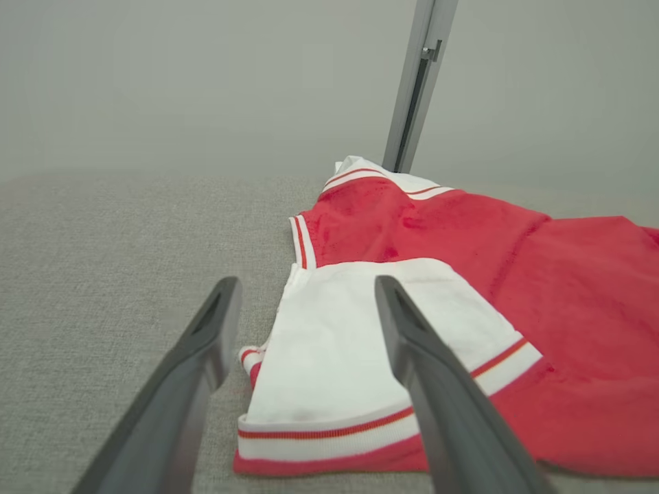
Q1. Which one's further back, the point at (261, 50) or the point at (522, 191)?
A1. The point at (261, 50)

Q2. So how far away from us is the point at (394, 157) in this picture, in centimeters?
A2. 75.6 cm

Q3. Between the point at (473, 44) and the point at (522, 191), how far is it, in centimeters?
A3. 34.7 cm

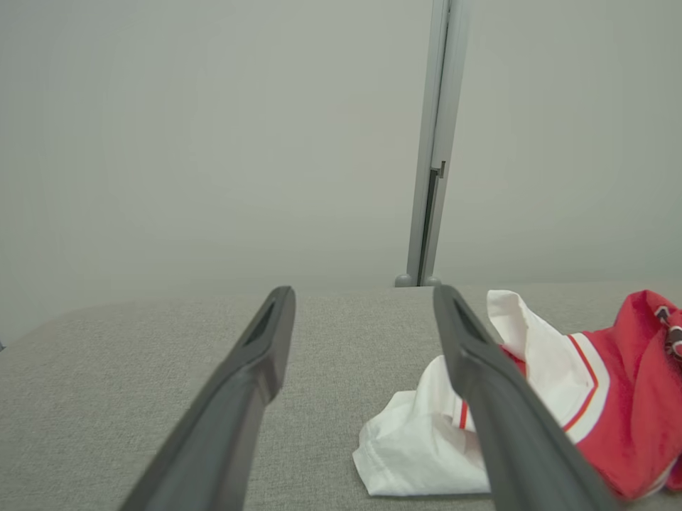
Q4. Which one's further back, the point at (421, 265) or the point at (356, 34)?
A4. The point at (421, 265)

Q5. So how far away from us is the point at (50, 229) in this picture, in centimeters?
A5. 74.9 cm

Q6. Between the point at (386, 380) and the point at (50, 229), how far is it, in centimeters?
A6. 79.3 cm

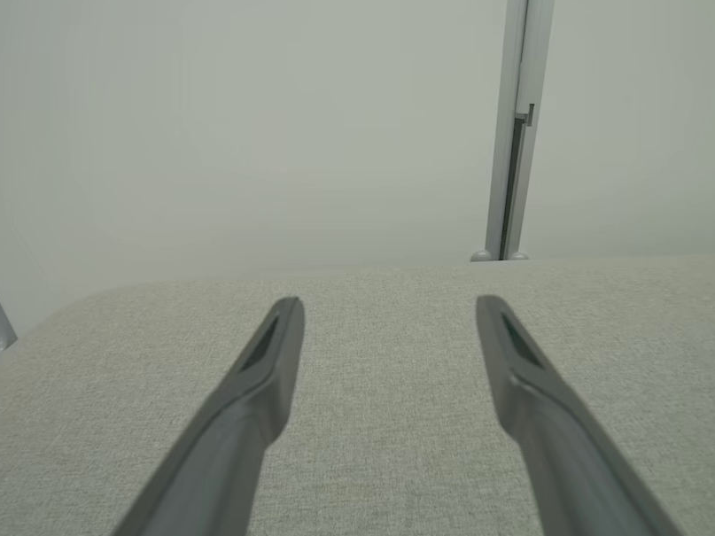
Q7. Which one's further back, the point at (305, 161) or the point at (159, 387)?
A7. The point at (305, 161)

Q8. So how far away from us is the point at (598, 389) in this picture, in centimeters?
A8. 27.7 cm

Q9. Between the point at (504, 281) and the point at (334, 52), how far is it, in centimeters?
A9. 46.2 cm

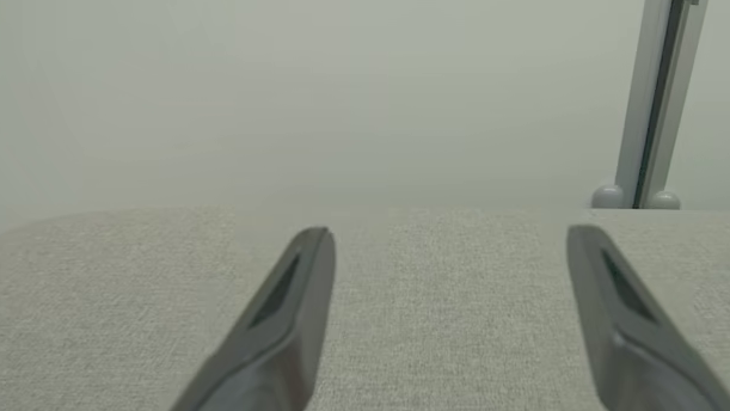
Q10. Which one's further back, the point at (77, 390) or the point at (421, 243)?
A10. The point at (421, 243)

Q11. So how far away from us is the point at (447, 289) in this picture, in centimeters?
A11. 32.9 cm

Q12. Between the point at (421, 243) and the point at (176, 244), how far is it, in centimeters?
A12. 16.2 cm

